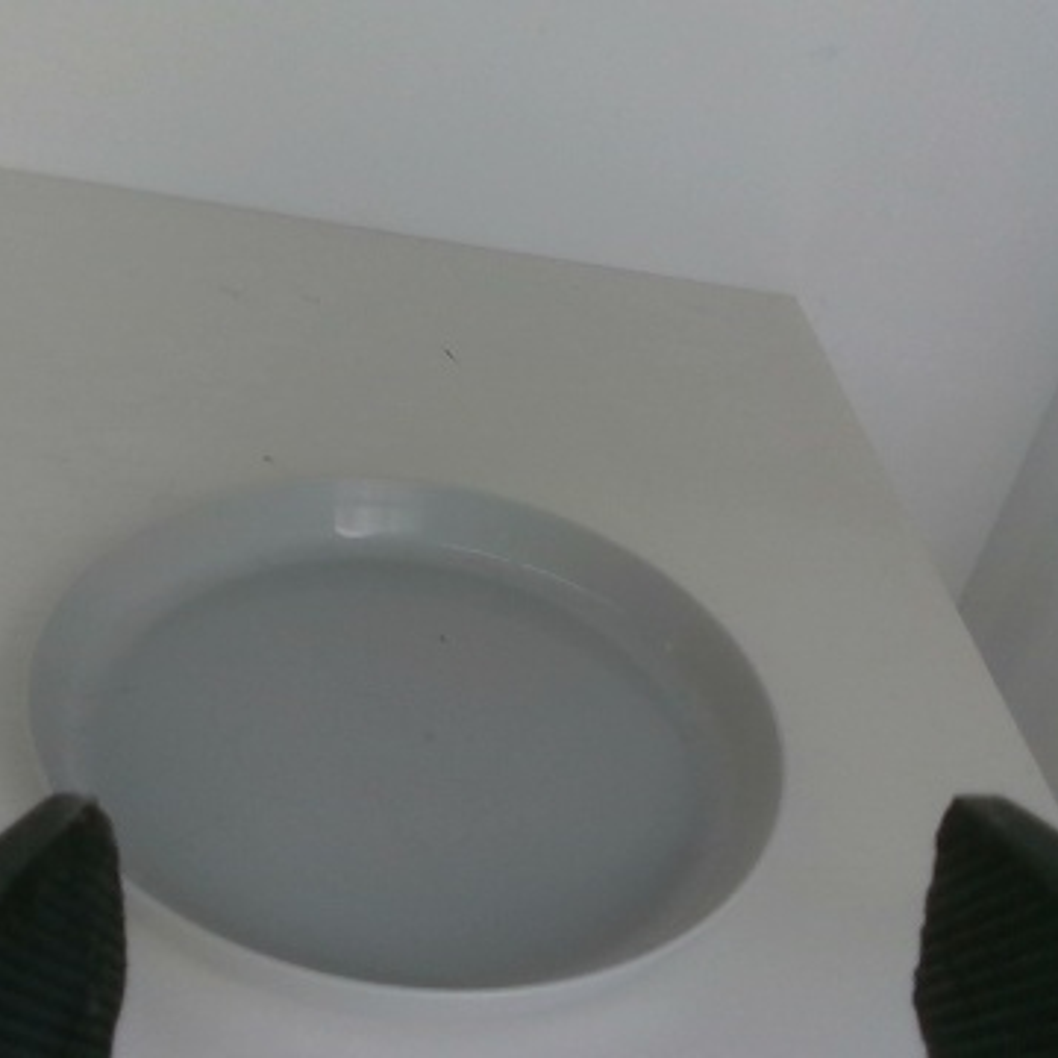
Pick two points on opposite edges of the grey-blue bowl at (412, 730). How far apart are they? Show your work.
Real size ≈ 18.5 cm
Edges: (32, 681), (780, 787)
Size in pixels = √((780 − 32)² + (787 − 681)²) = 755 px
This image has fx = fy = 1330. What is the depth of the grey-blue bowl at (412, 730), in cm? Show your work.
Depth = focal length × real size ÷ size in pixels = 1330 × 18.5 ÷ 755 = 32.6 cm
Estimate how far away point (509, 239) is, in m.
0.629
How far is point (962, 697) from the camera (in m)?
0.391
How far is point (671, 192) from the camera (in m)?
0.617
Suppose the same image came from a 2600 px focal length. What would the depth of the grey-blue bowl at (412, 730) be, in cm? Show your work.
Depth = focal length × real size ÷ size in pixels = 2600 × 18.5 ÷ 755 = 63.7 cm
